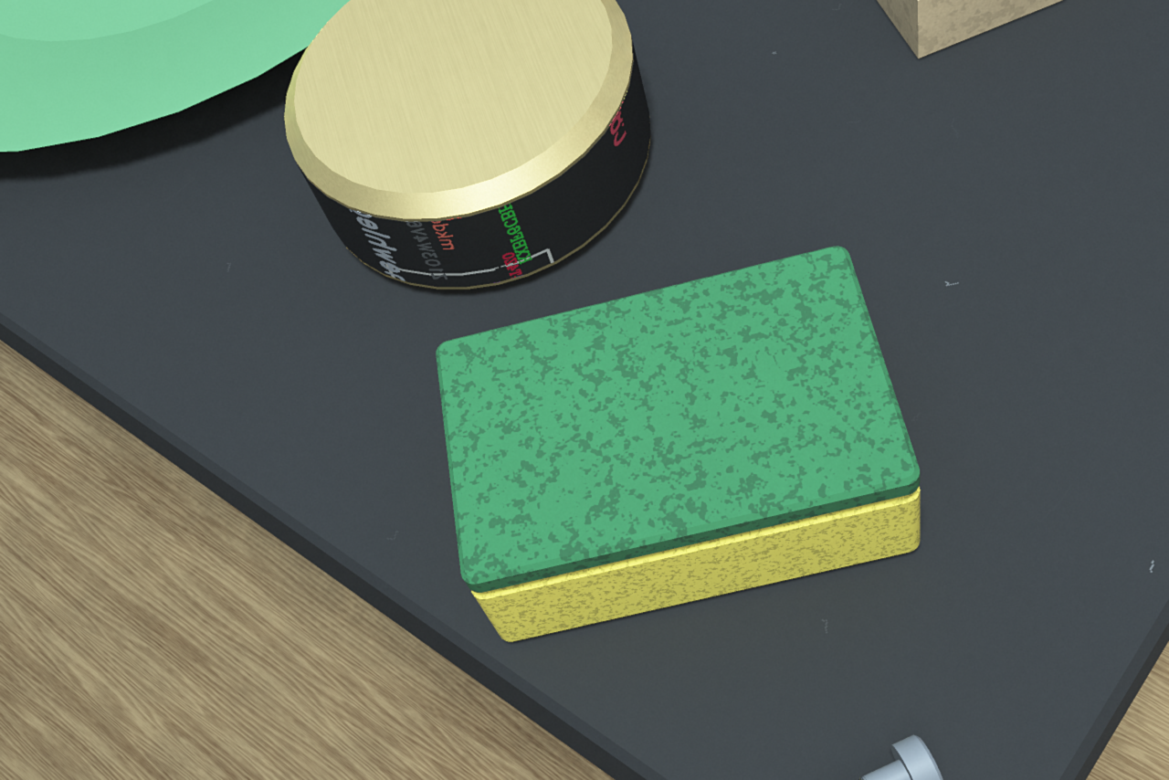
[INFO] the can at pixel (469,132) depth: 322 millimetres.
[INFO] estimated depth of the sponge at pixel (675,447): 273 millimetres.
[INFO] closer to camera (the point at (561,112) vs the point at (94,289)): The point at (561,112).
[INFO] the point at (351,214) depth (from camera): 326 millimetres.
